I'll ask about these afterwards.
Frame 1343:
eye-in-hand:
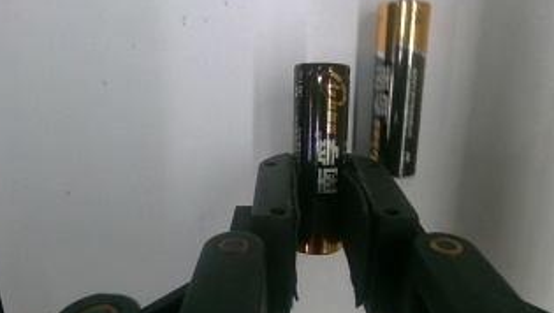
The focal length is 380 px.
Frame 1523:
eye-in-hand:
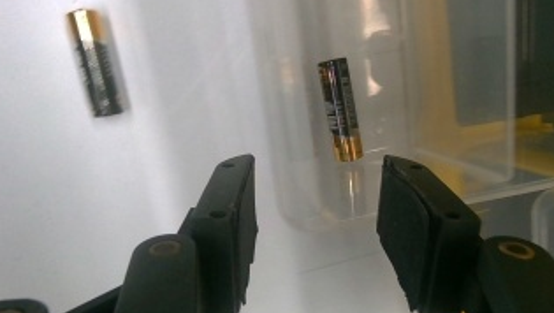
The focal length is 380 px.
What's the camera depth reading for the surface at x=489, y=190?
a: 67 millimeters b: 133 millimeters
b
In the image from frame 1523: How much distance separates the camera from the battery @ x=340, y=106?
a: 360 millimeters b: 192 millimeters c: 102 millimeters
b
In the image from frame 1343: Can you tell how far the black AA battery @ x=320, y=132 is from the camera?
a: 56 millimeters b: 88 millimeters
b
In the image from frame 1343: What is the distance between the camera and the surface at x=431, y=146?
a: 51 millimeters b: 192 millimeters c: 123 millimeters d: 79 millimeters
c
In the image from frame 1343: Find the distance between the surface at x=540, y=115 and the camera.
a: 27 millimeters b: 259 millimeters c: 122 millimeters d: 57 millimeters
c
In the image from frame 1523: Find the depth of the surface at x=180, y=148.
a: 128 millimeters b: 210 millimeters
b
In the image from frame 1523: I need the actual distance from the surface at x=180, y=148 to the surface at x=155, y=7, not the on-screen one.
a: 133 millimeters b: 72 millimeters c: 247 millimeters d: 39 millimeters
b
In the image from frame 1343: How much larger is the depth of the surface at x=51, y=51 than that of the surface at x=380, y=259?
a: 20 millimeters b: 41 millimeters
b
